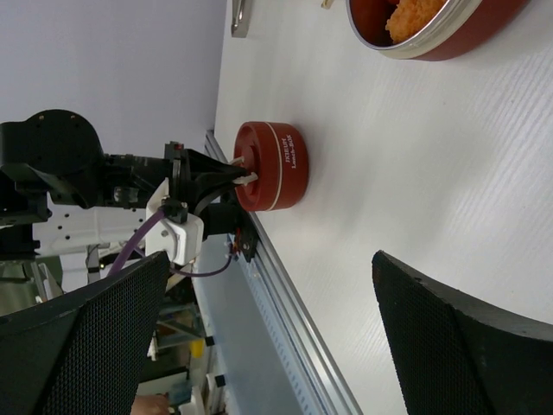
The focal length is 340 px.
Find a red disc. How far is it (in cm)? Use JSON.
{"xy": [271, 147], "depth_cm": 39.8}
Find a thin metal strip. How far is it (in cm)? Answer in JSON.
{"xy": [331, 388], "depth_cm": 41.0}
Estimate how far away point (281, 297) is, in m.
0.525
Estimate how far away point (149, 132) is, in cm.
82.1
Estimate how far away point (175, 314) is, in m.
4.241
